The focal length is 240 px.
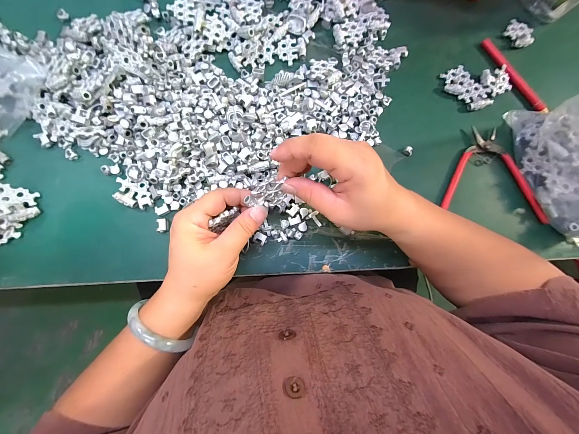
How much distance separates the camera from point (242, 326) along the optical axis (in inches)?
8.14

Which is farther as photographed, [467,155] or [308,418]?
[467,155]

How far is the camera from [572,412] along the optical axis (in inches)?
5.44

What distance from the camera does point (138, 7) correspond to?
0.330 meters

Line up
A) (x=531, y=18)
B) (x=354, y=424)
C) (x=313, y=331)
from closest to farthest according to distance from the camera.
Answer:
(x=354, y=424)
(x=313, y=331)
(x=531, y=18)

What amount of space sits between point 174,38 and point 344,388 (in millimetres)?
411

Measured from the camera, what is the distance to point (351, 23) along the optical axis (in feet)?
1.072

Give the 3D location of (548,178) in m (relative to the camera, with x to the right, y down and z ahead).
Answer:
(0.310, -0.046, 0.294)

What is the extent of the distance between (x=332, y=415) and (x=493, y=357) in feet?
0.399

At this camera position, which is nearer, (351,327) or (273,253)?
(351,327)

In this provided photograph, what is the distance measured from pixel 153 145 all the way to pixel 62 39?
0.196 metres

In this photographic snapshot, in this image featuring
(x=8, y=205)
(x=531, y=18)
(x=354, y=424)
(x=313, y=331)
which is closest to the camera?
(x=354, y=424)

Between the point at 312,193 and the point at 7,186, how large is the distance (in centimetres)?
34.7

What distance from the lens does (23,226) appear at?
0.914ft

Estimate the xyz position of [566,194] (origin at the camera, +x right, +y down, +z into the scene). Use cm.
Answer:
(32.9, -2.7, 29.1)

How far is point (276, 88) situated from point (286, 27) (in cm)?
9.7

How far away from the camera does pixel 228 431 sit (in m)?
0.143

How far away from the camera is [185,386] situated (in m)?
0.172

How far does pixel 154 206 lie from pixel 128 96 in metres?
0.131

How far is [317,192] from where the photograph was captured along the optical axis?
0.206 metres

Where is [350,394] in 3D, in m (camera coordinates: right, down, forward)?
(0.039, 0.114, 0.158)

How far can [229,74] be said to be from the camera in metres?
0.325

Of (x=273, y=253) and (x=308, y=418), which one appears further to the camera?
(x=273, y=253)
